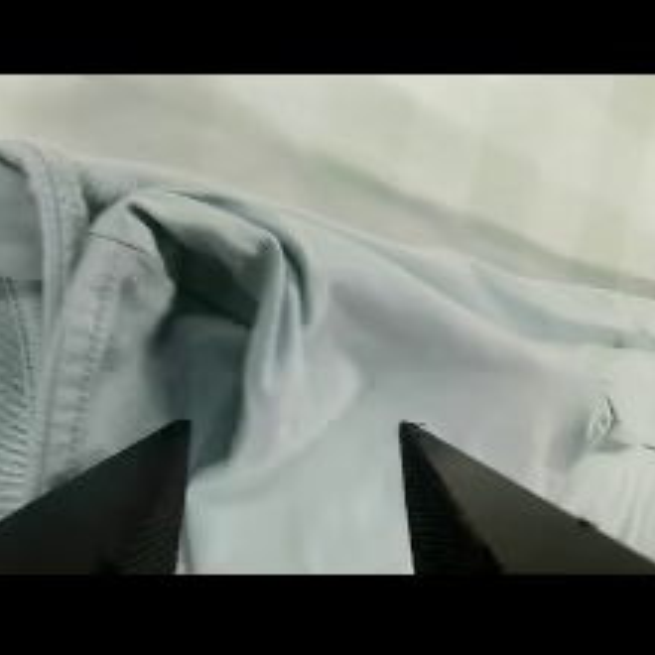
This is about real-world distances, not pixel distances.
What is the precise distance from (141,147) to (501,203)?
0.523 ft

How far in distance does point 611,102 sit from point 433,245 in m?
0.13

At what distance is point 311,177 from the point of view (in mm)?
242

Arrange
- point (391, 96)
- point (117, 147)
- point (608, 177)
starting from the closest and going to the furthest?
point (117, 147), point (391, 96), point (608, 177)

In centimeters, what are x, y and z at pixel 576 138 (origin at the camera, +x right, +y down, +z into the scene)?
(11.2, -8.6, 32.8)

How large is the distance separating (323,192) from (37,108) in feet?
0.32

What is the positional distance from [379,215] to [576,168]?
12.0 centimetres

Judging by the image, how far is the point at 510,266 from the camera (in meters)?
0.31

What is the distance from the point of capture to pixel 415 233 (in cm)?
27.5

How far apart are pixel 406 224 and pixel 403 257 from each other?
0.044ft

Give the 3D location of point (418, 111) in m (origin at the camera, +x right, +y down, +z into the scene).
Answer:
(0.034, -0.080, 0.268)

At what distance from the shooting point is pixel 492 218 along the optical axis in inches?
11.82

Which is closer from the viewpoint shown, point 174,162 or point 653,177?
point 174,162

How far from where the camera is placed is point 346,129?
0.25 metres

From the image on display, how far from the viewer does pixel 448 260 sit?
284 millimetres

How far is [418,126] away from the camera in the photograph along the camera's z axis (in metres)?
0.27

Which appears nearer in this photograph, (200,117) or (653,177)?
(200,117)

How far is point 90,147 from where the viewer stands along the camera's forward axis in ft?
0.64

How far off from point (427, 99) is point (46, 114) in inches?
5.59

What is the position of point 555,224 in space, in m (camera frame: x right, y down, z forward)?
(0.102, -0.046, 0.326)

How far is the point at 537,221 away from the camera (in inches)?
12.52

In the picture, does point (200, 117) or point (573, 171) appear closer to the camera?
point (200, 117)

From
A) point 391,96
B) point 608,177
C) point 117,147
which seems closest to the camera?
point 117,147
